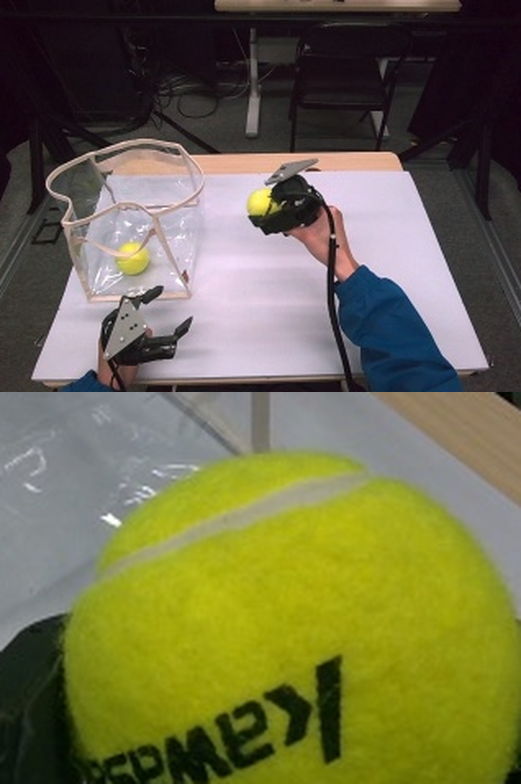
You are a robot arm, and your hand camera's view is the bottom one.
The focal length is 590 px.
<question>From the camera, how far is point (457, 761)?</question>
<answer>Approx. 6.7 centimeters.</answer>
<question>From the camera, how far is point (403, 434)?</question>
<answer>Approx. 37.2 centimeters.</answer>
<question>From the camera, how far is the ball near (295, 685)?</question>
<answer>Approx. 6.3 centimeters.</answer>
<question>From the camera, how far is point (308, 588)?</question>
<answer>Approx. 6.5 centimeters.</answer>
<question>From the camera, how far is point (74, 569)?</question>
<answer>Approx. 29.5 centimeters.</answer>
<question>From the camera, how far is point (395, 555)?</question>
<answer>Approx. 6.8 centimeters.</answer>
